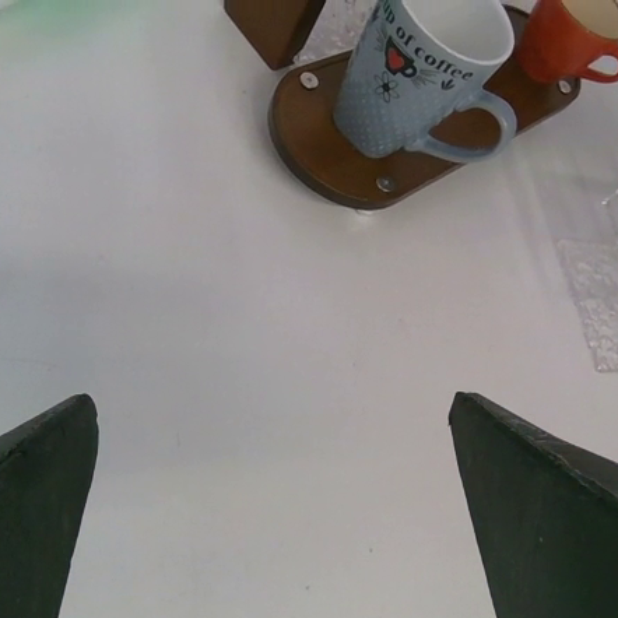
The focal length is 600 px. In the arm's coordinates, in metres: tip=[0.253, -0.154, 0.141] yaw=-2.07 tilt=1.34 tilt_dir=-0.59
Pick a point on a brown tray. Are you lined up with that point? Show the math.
Brown tray: at (362, 182)
Going straight down, the gripper lands at: (161, 500)
Offset right in the image ≈ 0.094 m
Offset up in the image ≈ 0.180 m
Image right, in the arm's axes = (cos(yaw), sin(yaw)) = (cos(-2.07), sin(-2.07)) = (-0.479, -0.878)
Image up, in the arm's axes = (-sin(yaw), cos(yaw)) = (0.878, -0.479)
Move = offset right × image right + offset up × image up = 0.094 × (-0.479, -0.878) + 0.180 × (0.878, -0.479) = (0.113, -0.169) m
New position = tip + move = (0.253, -0.154) + (0.113, -0.169) = (0.366, -0.323) m
Distance to move = √(0.113² + (-0.169)²) = 0.203 m
Lined up (within 0.02 m)? 0.203 ≥ 0.02, so no
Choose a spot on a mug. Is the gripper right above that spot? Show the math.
Mug: at (432, 49)
Going straight down, the gripper lands at: (161, 500)
Offset right in the image ≈ 0.084 m
Offset up in the image ≈ 0.188 m
Image right, in the arm's axes = (cos(yaw), sin(yaw)) = (cos(-2.07), sin(-2.07)) = (-0.479, -0.878)
Image up, in the arm's axes = (-sin(yaw), cos(yaw)) = (0.878, -0.479)
Move = offset right × image right + offset up × image up = 0.084 × (-0.479, -0.878) + 0.188 × (0.878, -0.479) = (0.125, -0.164) m
New position = tip + move = (0.253, -0.154) + (0.125, -0.164) = (0.378, -0.318) m
Distance to move = √(0.125² + (-0.164)²) = 0.206 m
Lined up (within 0.02 m)? 0.206 ≥ 0.02, so no
